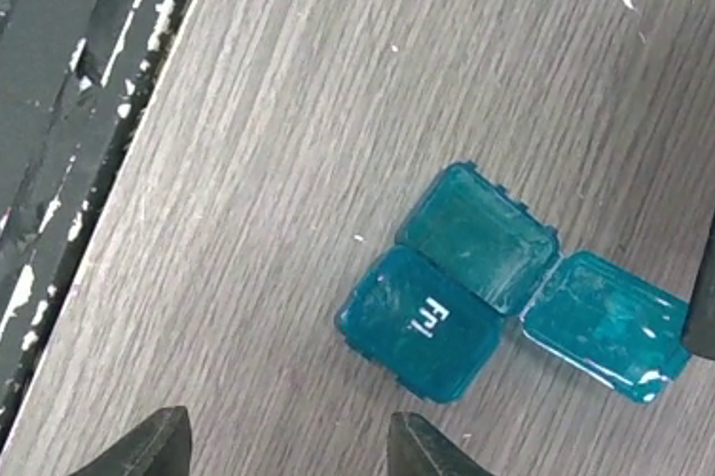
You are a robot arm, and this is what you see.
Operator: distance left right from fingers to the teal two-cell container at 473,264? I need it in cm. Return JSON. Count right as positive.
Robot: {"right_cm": 4.9}
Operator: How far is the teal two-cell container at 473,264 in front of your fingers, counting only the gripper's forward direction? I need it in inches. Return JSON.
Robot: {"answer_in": 2.4}
